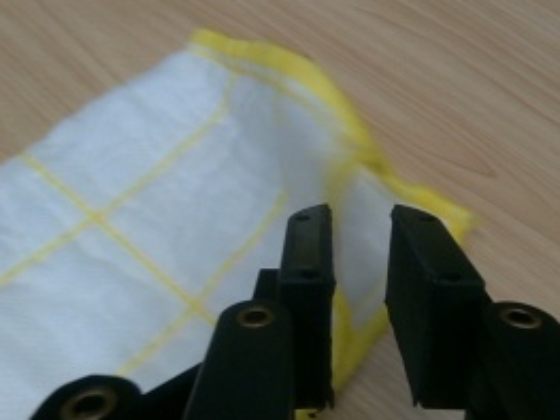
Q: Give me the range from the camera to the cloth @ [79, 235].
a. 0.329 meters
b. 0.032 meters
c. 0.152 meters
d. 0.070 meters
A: c
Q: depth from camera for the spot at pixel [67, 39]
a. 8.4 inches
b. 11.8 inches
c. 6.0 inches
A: a
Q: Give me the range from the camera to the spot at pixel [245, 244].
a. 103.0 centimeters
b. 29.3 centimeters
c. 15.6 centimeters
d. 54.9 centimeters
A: c
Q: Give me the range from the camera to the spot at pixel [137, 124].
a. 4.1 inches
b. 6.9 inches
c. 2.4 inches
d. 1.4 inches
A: b
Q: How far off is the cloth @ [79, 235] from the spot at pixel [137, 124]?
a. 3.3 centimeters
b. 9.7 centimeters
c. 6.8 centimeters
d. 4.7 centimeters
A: d
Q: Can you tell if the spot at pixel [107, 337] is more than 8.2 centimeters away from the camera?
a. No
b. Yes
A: b
